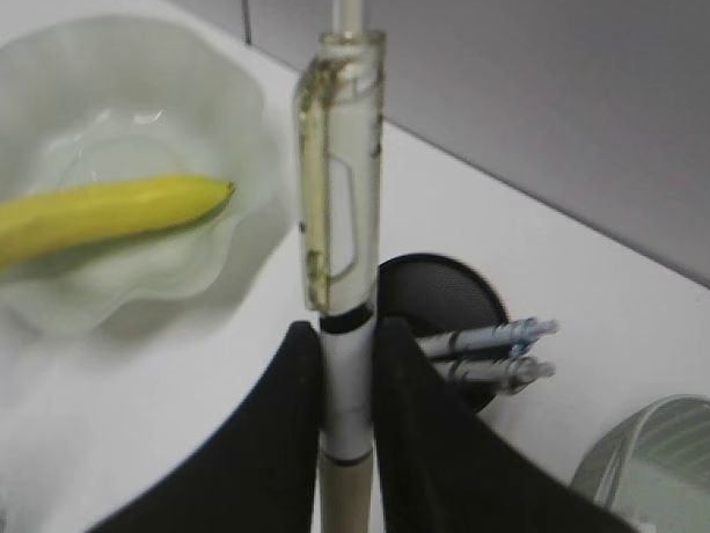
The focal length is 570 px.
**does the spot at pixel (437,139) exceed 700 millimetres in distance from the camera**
no

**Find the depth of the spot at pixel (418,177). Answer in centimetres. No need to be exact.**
43 centimetres

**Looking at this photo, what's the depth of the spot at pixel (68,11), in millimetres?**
480 millimetres

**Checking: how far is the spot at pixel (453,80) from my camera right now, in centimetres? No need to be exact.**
35 centimetres

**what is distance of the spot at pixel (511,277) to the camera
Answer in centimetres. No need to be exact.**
39 centimetres

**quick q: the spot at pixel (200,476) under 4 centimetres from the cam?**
no

